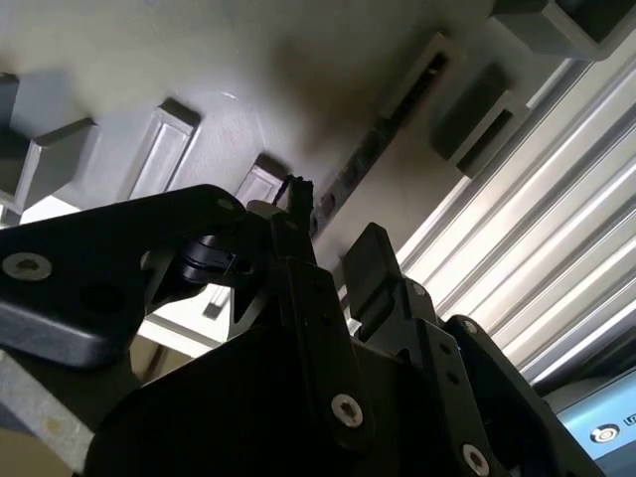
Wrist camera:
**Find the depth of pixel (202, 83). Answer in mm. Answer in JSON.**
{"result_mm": 169}

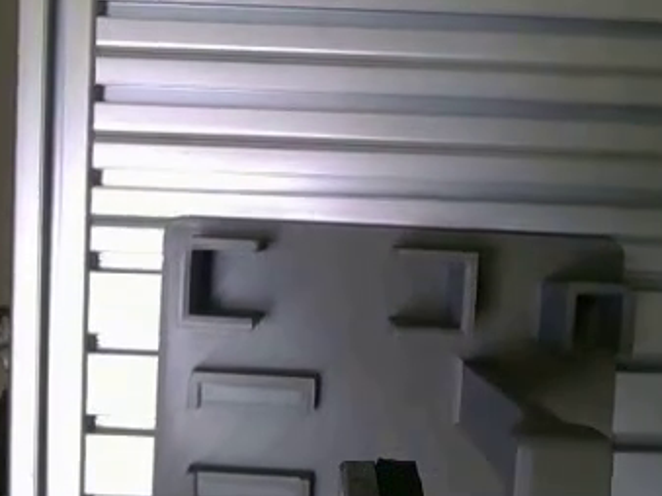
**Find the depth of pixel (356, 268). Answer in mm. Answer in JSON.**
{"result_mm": 362}

